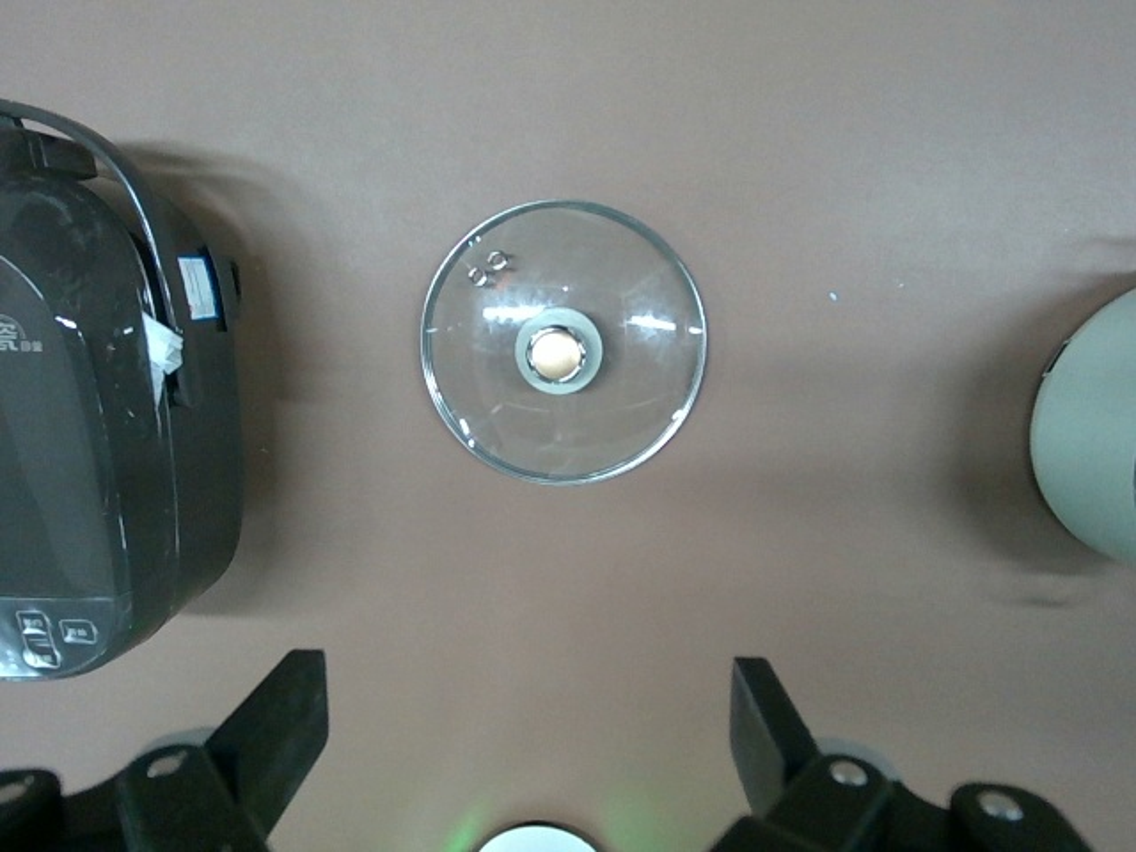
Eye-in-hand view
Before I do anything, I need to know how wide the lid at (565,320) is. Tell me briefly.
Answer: 9.5 in wide.
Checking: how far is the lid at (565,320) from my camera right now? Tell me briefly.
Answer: 21.3 in from the camera.
